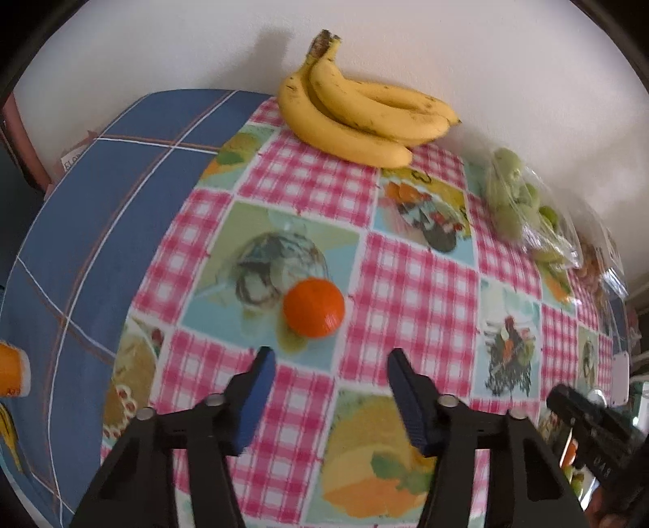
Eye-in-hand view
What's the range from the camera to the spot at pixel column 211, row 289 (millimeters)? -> The camera is 174 mm from the spot at pixel column 211, row 289.
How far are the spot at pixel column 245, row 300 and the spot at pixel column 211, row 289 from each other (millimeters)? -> They're about 28 mm apart.
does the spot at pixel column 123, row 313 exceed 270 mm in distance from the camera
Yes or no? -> No
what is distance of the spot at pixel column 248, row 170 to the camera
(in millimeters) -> It's 219 mm away.
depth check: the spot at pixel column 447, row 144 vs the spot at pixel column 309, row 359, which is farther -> The spot at pixel column 447, row 144 is the more distant one.
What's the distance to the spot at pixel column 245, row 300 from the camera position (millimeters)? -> About 177 mm.
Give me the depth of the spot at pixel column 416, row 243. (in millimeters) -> Roughly 221 mm.
